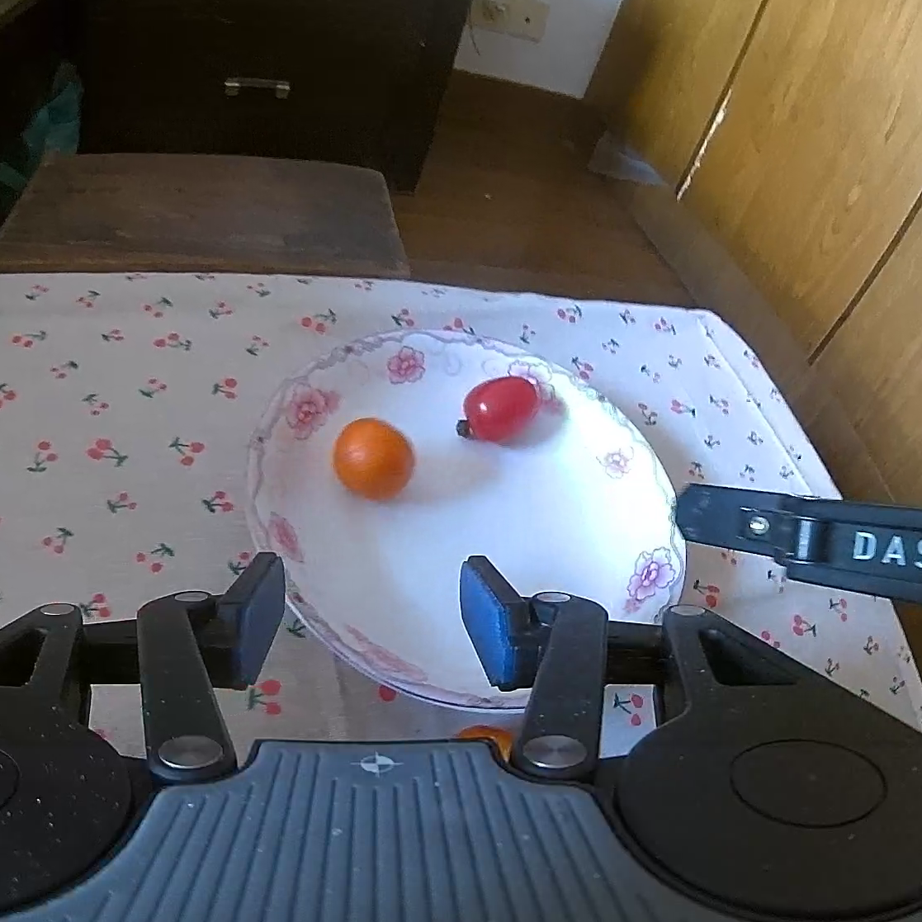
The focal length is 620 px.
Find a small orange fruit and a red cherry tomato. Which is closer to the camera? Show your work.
Small orange fruit: at (373, 457), depth ~ 24.5 cm
Red cherry tomato: at (503, 406), depth ~ 28.0 cm
Comparison: 24.5 < 28.0
Closer to the camera: small orange fruit
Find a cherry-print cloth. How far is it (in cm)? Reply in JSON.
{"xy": [7, 446], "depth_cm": 24.5}
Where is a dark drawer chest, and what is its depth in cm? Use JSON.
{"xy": [271, 17], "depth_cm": 70.3}
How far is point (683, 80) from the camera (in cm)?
90.2
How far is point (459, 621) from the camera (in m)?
0.232
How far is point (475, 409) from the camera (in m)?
0.284
